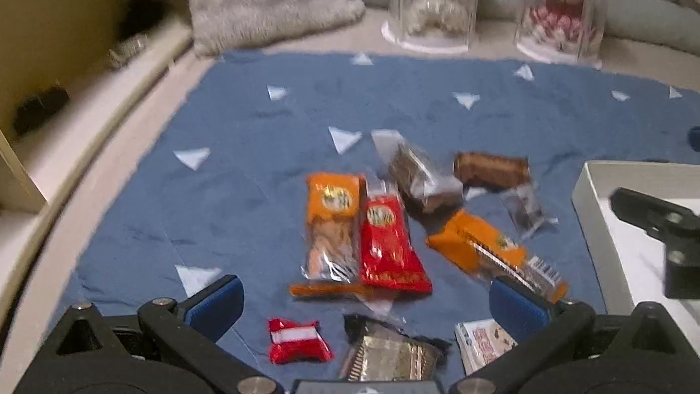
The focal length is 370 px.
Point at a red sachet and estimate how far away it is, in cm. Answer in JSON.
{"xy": [390, 251], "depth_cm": 30.0}
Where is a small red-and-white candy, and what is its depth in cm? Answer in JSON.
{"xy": [296, 340], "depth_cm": 25.0}
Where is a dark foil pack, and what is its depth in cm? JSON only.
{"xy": [392, 350], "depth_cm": 23.1}
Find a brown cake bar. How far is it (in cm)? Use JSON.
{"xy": [491, 170], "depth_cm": 39.5}
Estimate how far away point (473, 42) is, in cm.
69.4
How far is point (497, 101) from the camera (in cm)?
49.4
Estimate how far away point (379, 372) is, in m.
0.22
